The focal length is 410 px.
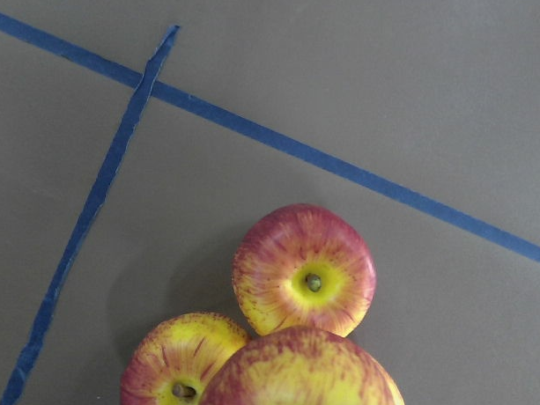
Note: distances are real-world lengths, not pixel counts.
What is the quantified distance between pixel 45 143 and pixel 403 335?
0.242 metres

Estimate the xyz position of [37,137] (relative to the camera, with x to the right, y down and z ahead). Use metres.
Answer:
(-0.132, -0.037, 0.232)

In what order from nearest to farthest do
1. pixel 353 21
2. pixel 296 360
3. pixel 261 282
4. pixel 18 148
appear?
pixel 296 360
pixel 261 282
pixel 18 148
pixel 353 21

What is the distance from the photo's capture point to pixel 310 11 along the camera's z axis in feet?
0.827

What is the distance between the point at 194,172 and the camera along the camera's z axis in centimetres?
24.3

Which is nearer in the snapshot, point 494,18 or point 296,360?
point 296,360

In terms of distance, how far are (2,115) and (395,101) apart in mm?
232

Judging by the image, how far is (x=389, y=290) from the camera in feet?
0.825

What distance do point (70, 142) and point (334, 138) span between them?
0.156m

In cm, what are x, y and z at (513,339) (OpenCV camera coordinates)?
(15.8, 8.9, 26.7)

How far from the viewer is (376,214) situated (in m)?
0.252

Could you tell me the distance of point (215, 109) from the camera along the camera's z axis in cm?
24.4

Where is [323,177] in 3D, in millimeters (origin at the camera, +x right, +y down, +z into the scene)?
(33, -15, 251)

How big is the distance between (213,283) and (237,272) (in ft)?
0.124

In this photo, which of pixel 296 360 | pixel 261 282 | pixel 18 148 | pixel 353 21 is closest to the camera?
pixel 296 360

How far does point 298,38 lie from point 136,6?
9.7 centimetres

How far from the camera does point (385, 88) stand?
25.8 centimetres

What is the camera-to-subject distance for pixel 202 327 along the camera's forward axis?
8.19 inches

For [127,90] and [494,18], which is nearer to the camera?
[127,90]

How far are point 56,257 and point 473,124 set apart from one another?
26.8 centimetres

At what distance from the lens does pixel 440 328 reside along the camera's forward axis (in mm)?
261

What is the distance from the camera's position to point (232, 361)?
0.481ft

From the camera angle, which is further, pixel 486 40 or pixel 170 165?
pixel 486 40
